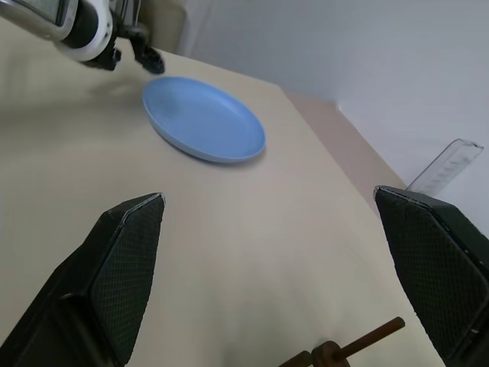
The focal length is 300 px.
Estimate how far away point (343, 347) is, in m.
0.268
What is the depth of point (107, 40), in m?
0.321
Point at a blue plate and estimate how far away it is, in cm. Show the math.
Pixel: (204, 121)
Endpoints: (143, 91), (261, 150)
Size in the image = √((261 - 143)² + (150 - 91)²) = 132 px
True size ≈ 19.3 cm
Distance = focal length · true size / size in the image = 300 · 19.3 / 132 = 43.9 cm
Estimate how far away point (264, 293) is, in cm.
29.6
